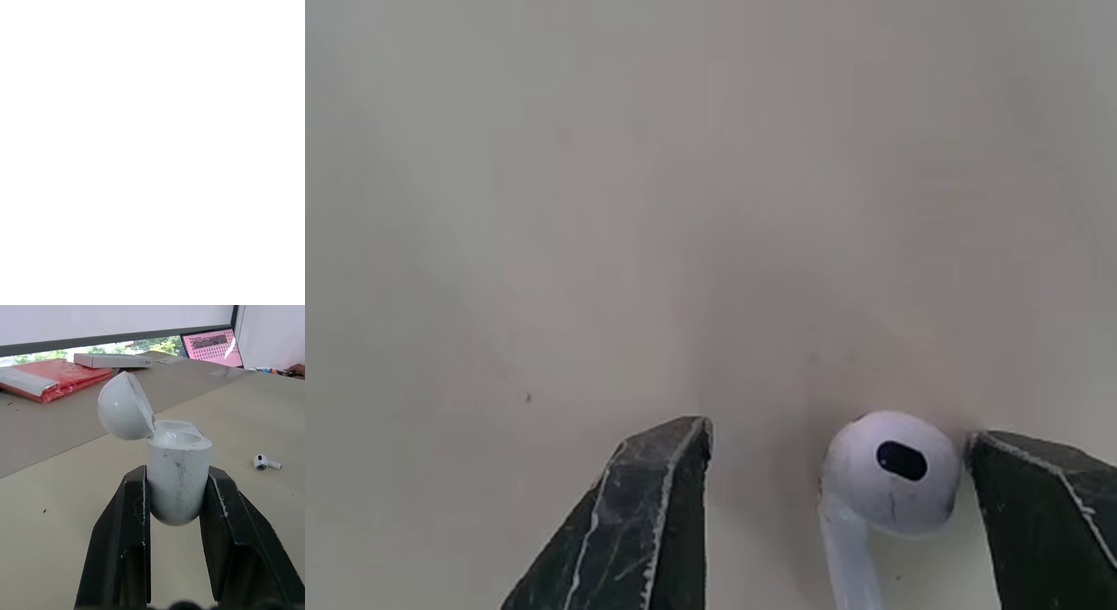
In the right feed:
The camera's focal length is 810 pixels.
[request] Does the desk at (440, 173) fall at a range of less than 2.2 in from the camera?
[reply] No
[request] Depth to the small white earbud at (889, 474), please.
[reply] Roughly 94 mm from the viewpoint.
